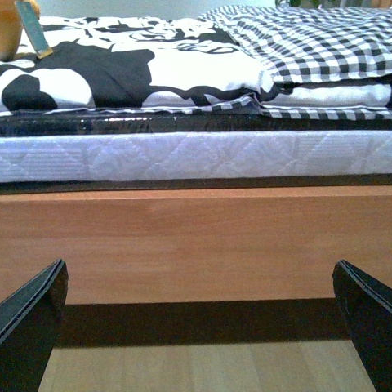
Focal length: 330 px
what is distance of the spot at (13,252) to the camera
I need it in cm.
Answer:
36.7 cm.
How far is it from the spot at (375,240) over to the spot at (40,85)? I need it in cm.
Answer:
43.9 cm.
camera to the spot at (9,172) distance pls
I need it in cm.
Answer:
35.0 cm.
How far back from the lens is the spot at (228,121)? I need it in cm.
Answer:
36.9 cm.
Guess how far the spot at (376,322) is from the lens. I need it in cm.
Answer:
8.5 cm.
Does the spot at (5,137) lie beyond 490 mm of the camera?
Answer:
No.
